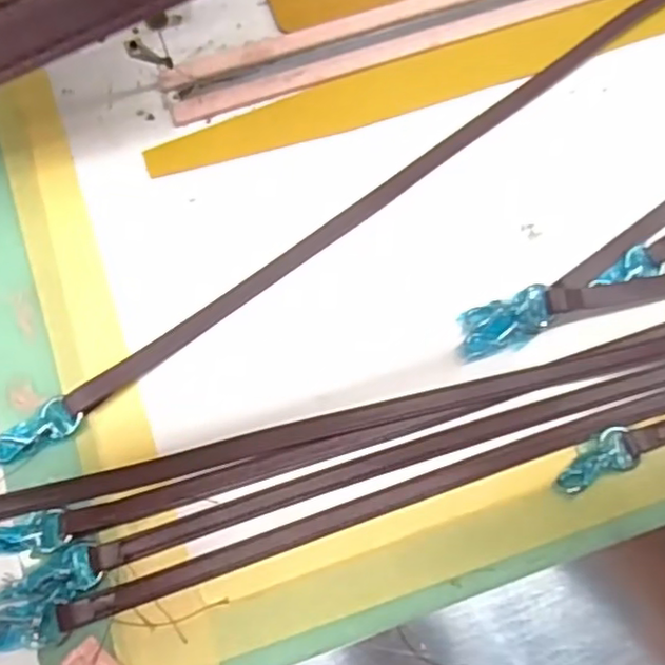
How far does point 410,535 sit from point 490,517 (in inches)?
1.67

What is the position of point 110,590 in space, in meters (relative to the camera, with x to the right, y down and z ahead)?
(-0.112, 0.129, 0.349)

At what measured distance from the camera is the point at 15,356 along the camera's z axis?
385 millimetres

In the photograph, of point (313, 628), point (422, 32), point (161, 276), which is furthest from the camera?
point (422, 32)

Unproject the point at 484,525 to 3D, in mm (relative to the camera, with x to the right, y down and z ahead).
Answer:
(78, 99, 362)

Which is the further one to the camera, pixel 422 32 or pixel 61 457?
pixel 422 32

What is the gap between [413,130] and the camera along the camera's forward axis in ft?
1.391

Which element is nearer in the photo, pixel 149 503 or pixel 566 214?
pixel 149 503

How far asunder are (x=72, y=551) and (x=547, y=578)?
242mm

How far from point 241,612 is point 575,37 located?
396mm

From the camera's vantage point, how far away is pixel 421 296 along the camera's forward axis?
15.66 inches

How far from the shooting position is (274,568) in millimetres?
362

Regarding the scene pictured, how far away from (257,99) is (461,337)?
0.198 metres

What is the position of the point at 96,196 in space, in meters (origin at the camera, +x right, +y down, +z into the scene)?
(-0.144, -0.083, 0.411)

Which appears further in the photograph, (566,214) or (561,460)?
(566,214)

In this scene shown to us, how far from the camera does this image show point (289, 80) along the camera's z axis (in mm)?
432

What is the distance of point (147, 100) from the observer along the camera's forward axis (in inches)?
17.03

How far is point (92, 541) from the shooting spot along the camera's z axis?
0.356 m

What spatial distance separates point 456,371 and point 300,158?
0.162 meters

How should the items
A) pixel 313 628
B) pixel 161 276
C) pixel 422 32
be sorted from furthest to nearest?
1. pixel 422 32
2. pixel 161 276
3. pixel 313 628

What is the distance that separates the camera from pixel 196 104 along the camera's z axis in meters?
0.430

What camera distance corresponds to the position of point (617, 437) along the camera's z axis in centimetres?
37.1
